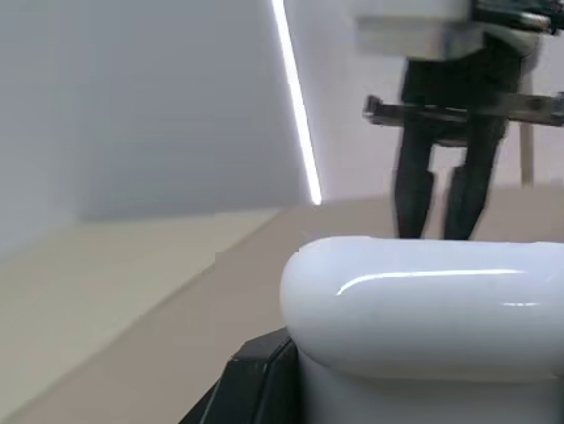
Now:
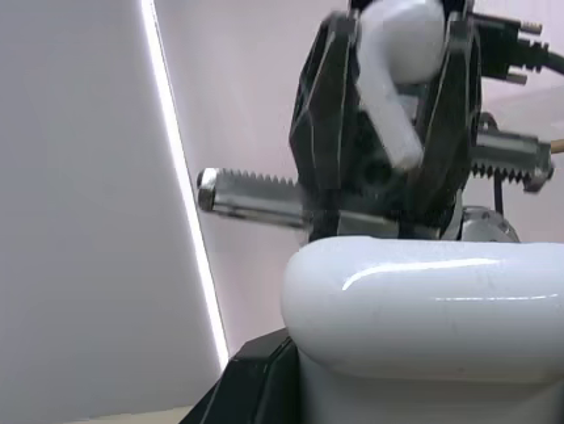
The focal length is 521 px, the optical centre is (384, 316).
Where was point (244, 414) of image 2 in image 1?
on the gripper
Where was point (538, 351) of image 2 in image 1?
moved
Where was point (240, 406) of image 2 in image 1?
on the gripper
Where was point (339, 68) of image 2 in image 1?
out of view
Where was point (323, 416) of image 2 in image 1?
on the gripper
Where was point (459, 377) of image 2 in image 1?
on the gripper
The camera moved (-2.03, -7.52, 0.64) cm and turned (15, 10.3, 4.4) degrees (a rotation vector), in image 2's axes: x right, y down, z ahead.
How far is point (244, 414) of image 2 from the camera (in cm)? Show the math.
In image 1: it moves with the camera, so can't triangulate
Estimated depth ≈ 7.2 cm
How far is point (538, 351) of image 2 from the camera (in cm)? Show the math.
In image 1: it moved, so can't triangulate
Estimated depth ≈ 7.4 cm
